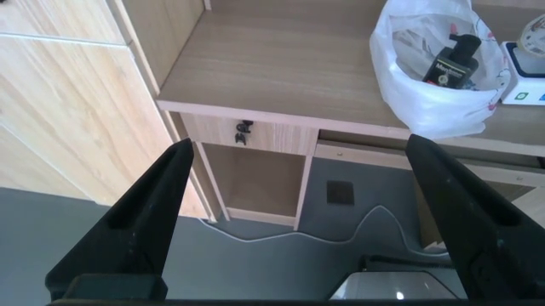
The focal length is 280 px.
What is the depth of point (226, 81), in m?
0.562
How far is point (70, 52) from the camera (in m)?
0.472
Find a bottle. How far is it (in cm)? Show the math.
Position in the image: (453, 68)
Edges: (440, 52), (473, 73)
Size in the image = sqrt((473 - 440)^2 + (73 - 52)^2) = 39 px
Actual size: about 6.1 cm
Distance = focal length * actual size / size in the image = 280 * 6.1 / 39 = 43.8 cm
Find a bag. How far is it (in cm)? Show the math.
Position in the image: (441, 111)
Edges: (375, 69), (507, 69)
Size in the image = 507 - 375 = 132 px
Actual size: about 21.8 cm
Distance = focal length * actual size / size in the image = 280 * 21.8 / 132 = 46.2 cm
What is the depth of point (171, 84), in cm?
55.5
